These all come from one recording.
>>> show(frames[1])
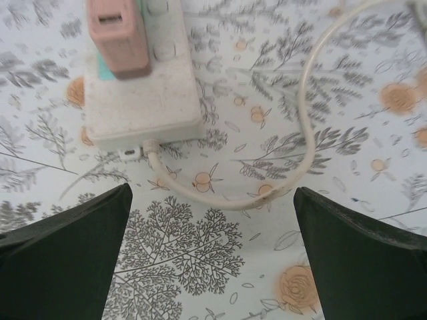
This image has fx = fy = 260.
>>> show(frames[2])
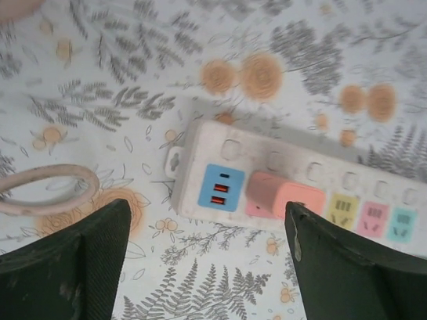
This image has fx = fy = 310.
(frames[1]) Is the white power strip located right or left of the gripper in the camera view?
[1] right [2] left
2
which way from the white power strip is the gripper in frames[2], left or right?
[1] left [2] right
1
